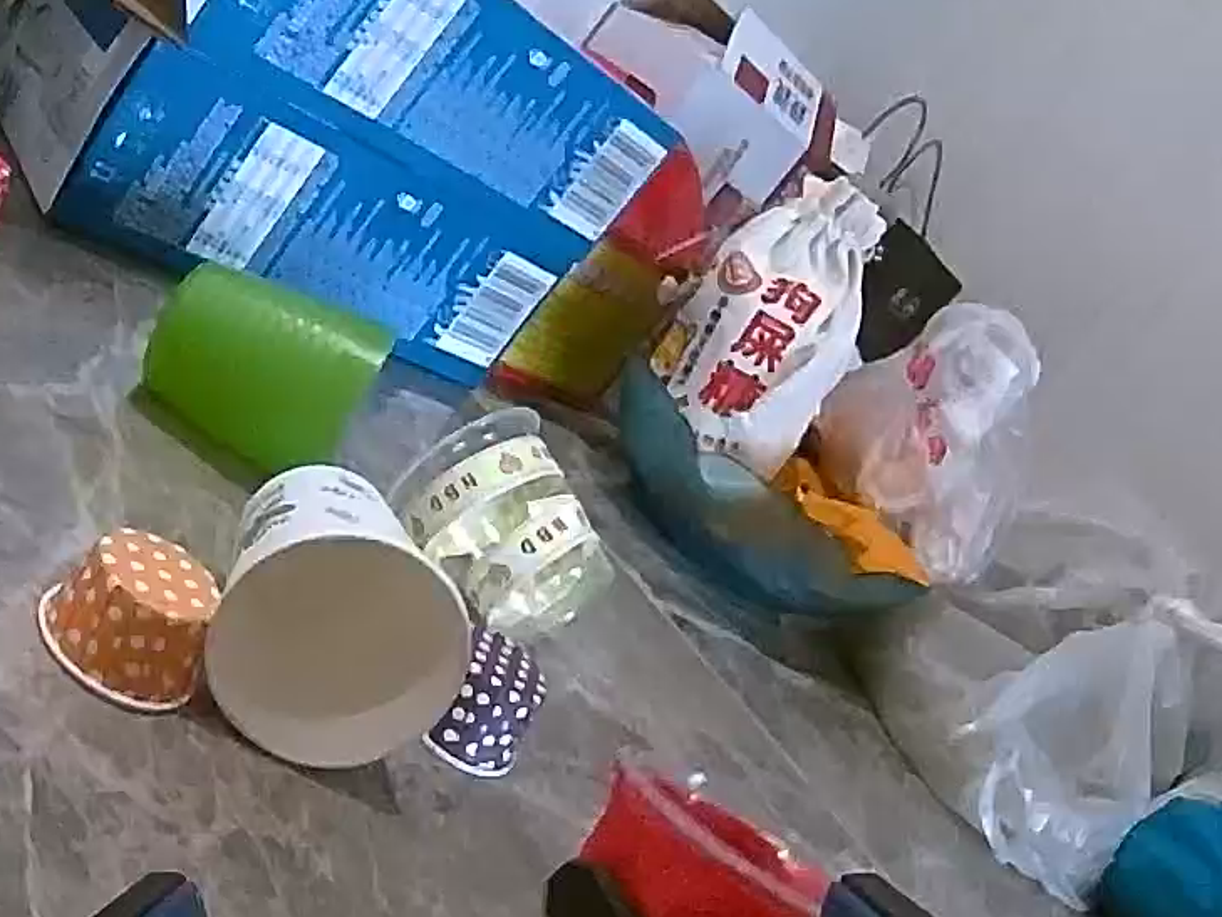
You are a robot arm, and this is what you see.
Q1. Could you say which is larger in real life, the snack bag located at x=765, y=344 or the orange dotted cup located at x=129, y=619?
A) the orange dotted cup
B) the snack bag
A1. B

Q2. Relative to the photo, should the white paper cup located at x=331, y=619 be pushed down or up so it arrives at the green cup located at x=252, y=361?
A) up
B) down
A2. A

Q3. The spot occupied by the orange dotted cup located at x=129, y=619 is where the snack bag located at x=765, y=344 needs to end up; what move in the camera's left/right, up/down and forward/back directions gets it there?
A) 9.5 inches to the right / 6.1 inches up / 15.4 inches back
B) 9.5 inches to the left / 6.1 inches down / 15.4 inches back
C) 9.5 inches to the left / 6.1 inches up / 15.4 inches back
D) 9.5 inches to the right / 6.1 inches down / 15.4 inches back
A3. B

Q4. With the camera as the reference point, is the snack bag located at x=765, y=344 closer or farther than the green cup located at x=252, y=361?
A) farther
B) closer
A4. A

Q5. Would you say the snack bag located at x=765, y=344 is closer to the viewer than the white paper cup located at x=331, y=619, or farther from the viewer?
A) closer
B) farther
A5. B

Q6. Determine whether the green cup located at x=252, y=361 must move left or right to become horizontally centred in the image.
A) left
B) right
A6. B

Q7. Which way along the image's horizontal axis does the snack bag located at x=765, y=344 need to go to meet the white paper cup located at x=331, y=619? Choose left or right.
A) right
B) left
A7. B

